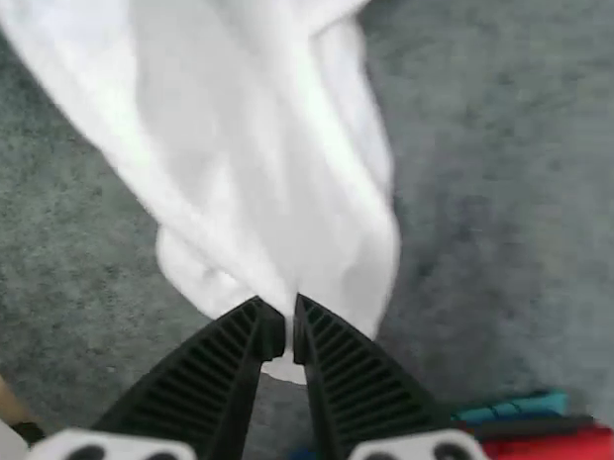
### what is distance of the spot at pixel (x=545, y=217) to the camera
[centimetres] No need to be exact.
24 cm.

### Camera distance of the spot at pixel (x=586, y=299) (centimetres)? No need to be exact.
26 cm.

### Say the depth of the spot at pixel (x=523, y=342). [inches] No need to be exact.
10 in.

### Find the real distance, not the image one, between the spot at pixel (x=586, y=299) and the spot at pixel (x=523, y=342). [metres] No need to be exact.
0.05 m.

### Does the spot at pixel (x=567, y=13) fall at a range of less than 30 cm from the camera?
Yep.

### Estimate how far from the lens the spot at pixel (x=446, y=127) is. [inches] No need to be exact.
8 in.

